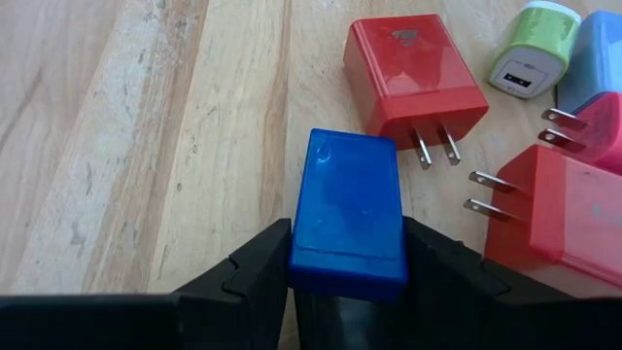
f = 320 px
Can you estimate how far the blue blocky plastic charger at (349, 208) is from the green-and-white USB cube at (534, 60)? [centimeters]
11.8 centimeters

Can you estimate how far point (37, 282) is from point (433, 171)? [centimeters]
15.7 centimeters

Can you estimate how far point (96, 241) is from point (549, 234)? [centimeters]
15.8 centimeters

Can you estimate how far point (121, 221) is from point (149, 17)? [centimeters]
11.3 centimeters

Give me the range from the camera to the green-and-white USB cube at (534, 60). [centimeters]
14.1 centimeters

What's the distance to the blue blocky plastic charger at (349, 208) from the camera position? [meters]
0.097 meters

